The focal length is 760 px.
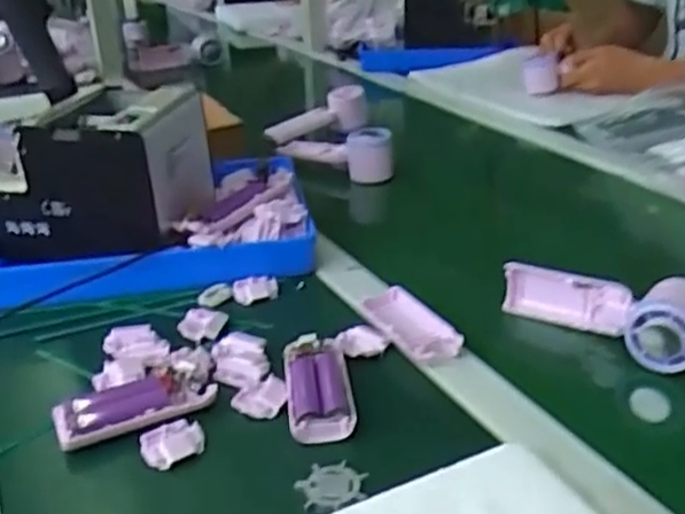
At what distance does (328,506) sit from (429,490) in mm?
60

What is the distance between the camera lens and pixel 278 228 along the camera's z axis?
70.7 cm

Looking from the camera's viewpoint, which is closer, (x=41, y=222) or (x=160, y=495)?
(x=160, y=495)

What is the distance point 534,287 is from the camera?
2.072ft

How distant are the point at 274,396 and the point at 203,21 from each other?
5.440ft

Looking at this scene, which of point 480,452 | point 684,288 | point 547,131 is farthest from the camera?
point 547,131

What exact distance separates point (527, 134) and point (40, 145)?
670 mm

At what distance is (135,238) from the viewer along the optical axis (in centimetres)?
70.1

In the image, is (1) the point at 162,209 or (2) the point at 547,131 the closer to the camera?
(1) the point at 162,209

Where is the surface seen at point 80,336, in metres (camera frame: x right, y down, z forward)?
(-0.212, 0.065, 0.625)

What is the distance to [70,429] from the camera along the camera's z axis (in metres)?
0.50

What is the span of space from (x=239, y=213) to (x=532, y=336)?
0.29m

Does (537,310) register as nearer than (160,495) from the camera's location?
No

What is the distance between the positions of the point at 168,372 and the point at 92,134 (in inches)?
8.77

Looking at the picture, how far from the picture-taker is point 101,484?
0.49 meters

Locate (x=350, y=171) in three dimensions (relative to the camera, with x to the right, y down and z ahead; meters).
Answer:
(0.010, -0.105, 0.938)

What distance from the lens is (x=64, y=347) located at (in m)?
0.61

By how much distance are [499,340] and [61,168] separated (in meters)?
0.42

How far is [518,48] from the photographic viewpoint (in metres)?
1.34

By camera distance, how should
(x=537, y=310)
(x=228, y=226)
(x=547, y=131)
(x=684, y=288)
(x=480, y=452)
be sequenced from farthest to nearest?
(x=547, y=131) > (x=228, y=226) > (x=537, y=310) > (x=684, y=288) > (x=480, y=452)

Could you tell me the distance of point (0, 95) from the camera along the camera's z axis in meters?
1.21

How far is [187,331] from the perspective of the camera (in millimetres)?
621

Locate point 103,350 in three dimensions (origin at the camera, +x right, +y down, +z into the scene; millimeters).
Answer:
(-185, 73, 597)
